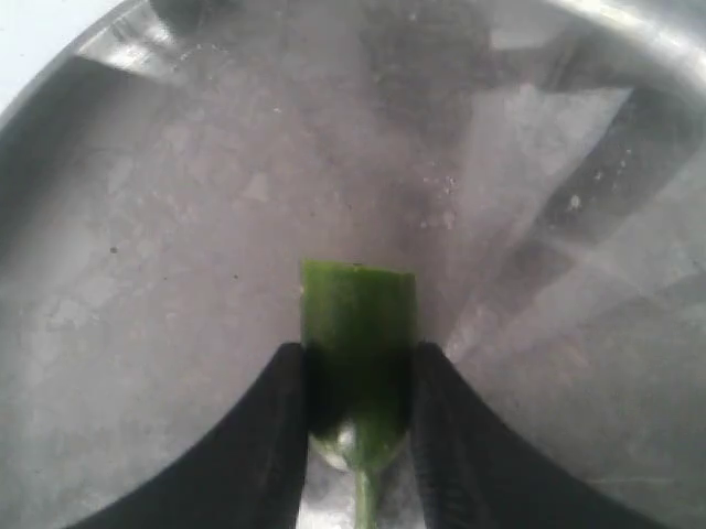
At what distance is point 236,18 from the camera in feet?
0.540

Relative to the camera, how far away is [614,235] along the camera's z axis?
0.494 feet

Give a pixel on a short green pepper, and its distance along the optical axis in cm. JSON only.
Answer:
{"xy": [360, 314], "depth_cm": 11.4}

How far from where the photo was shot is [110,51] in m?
0.164

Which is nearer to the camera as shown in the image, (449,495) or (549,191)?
(449,495)

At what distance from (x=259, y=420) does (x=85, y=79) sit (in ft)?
0.413

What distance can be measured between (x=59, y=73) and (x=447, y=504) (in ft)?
0.514

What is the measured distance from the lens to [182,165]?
0.544ft

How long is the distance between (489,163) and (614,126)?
3.6 cm

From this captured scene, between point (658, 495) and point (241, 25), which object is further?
point (241, 25)

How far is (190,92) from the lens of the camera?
6.54 inches

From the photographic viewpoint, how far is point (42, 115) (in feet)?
0.526

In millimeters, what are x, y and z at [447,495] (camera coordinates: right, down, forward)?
(14, 38, 80)

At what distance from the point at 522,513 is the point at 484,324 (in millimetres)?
91

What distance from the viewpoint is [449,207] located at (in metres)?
0.157

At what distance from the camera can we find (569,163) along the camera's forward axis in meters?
0.155

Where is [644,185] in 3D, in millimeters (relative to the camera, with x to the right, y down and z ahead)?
(81, -15, 152)
